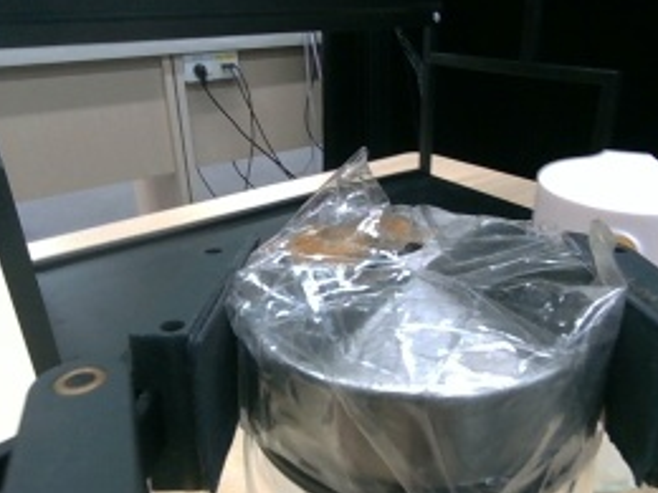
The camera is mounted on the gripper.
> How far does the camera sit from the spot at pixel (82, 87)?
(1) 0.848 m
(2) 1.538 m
(2) 1.538 m
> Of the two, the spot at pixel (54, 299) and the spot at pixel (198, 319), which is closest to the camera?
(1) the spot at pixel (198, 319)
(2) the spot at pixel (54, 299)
(1) the spot at pixel (198, 319)
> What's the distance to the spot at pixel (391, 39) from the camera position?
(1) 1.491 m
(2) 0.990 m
(1) 1.491 m
